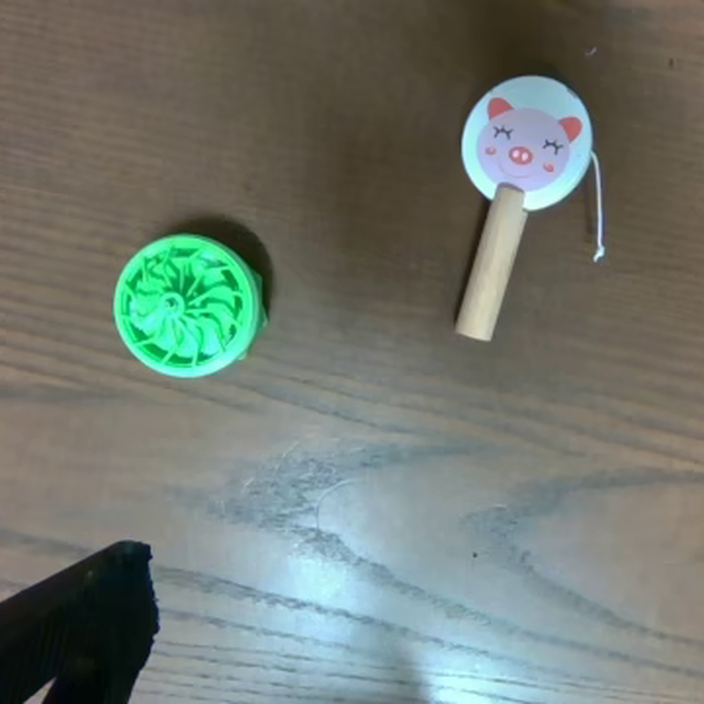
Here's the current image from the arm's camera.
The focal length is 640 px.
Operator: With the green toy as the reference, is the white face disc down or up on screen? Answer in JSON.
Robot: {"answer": "up"}
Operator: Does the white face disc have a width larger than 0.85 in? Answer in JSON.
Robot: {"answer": true}
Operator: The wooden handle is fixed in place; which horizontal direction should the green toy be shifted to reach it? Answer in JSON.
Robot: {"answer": "right"}
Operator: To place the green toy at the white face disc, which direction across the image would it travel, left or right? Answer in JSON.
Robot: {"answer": "right"}
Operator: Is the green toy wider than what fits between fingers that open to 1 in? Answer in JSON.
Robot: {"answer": true}
